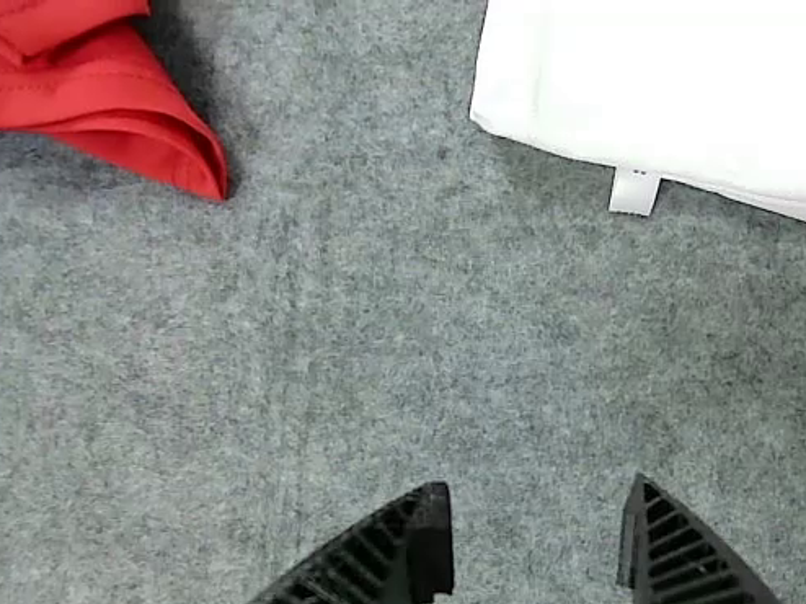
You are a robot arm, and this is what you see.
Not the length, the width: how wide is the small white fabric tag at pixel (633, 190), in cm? Maybe 1.4 centimetres.
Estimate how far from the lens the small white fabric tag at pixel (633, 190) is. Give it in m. Roughly 0.243 metres from the viewpoint.
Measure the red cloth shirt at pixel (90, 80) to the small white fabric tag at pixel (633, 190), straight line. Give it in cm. That's roughly 17.1 centimetres.
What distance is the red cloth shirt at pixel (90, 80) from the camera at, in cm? The red cloth shirt at pixel (90, 80) sits about 22.4 centimetres away.
